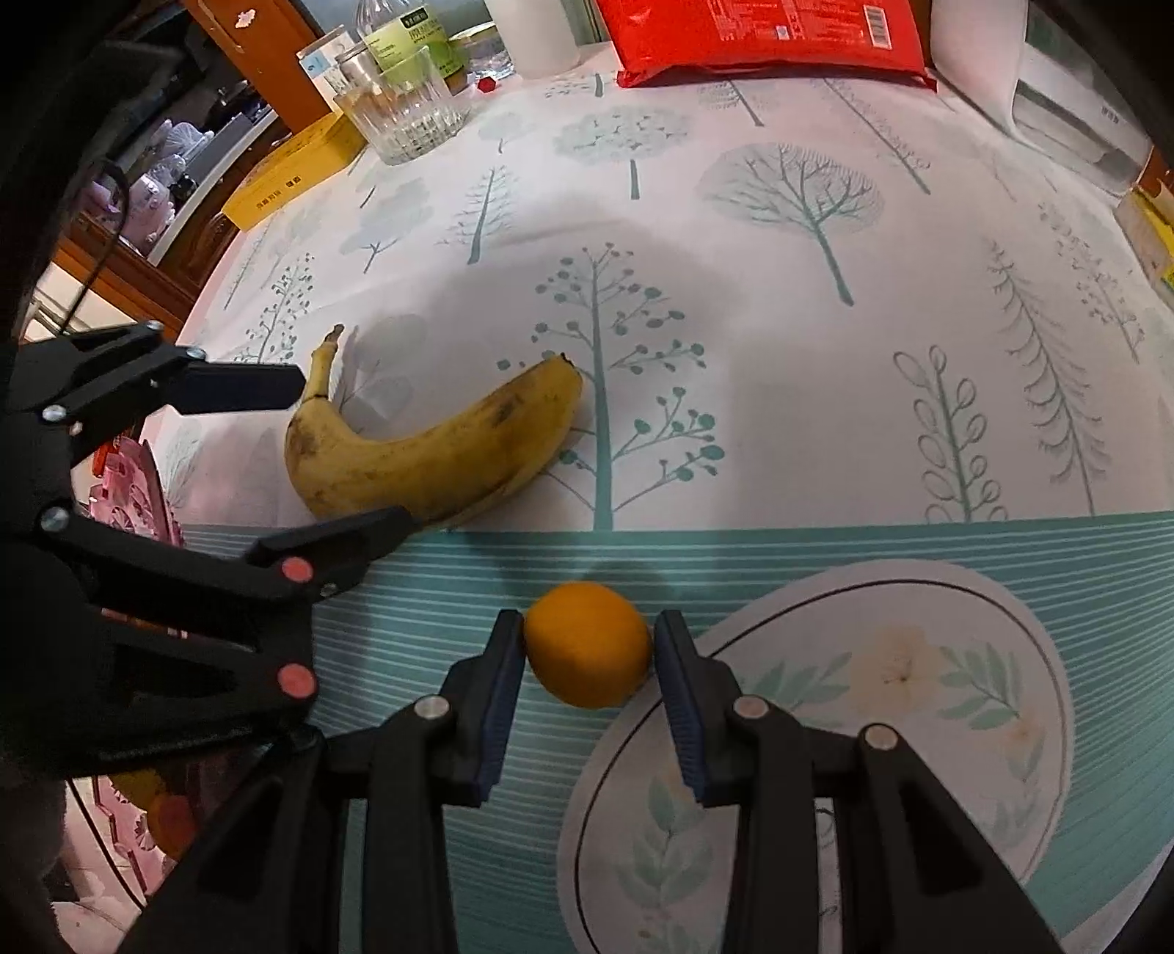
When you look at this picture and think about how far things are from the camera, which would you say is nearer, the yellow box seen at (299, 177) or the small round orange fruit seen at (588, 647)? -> That would be the small round orange fruit.
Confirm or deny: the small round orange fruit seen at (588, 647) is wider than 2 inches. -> no
